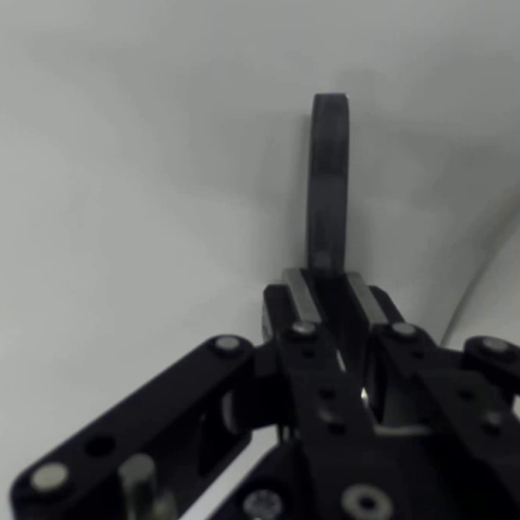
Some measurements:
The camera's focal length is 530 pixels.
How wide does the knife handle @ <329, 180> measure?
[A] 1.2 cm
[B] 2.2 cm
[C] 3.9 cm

[A]

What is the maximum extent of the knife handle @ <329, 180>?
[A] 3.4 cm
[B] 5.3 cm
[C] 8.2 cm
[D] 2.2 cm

[B]

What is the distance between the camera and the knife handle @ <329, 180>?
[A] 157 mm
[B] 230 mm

[A]

